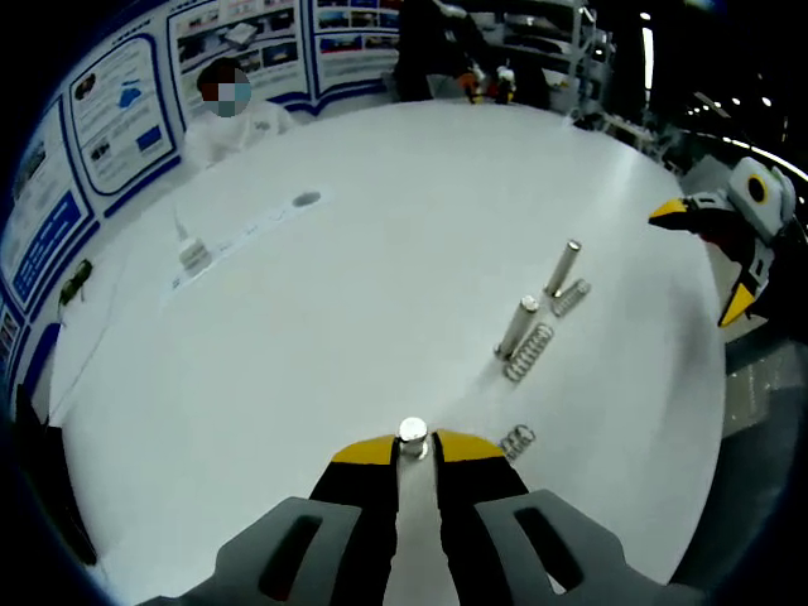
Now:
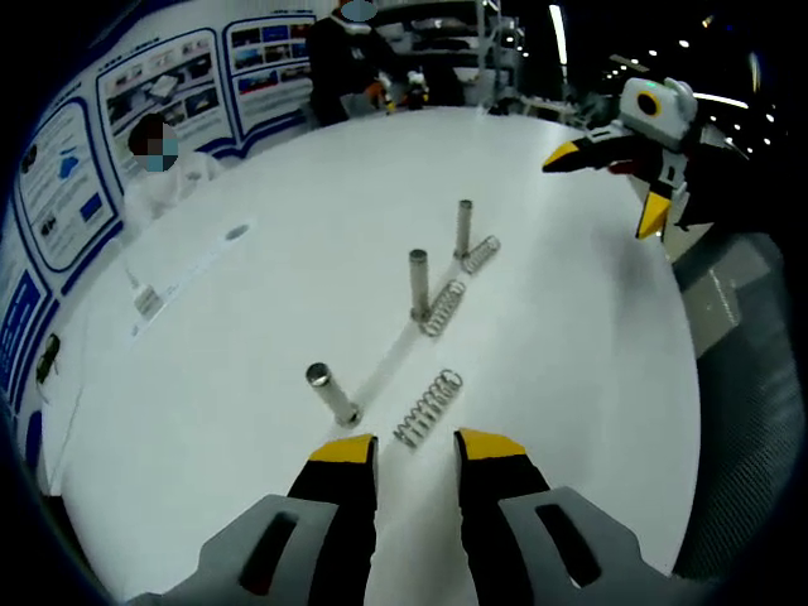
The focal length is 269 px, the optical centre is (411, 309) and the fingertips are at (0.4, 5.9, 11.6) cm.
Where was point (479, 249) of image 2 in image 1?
[569, 292]
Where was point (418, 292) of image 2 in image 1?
[513, 334]
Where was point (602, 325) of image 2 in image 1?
[659, 399]
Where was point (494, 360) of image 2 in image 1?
[565, 420]
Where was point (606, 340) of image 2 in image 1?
[658, 415]
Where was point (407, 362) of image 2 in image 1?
[483, 405]
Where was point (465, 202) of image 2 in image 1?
[573, 244]
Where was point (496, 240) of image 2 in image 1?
[587, 285]
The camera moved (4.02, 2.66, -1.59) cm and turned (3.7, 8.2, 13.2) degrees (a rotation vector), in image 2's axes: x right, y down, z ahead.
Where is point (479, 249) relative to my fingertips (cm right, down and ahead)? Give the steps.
In image 1: (569, 292)
Lens distortion: too large to triangulate
Depth by eye ≈ 24.5 cm
Right of the camera ≈ 6.5 cm
Down from the camera ≈ -5.7 cm
Offset = (right, down, depth) - fingertips = (6.5, -5.7, 24.5) - (0.4, 5.9, 11.6) = (6.1, -11.6, 12.9) cm
Between the fingers? no
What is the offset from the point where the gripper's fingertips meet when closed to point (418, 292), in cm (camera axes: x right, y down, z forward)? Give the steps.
In image 1: (513, 334)
Lens distortion: too large to triangulate
Depth by eye ≈ 18.2 cm
Right of the camera = (x - centre x) × depth / focal length = (418 - 411) × 18.2 / 269 = 0.5 cm
Down from the camera = (y - centre y) × depth / focal length = (292 - 309) × 18.2 / 269 = -1.2 cm
Offset = (right, down, depth) - fingertips = (0.5, -1.2, 18.2) - (0.4, 5.9, 11.6) = (0.1, -7.1, 6.6) cm
Between the fingers? no
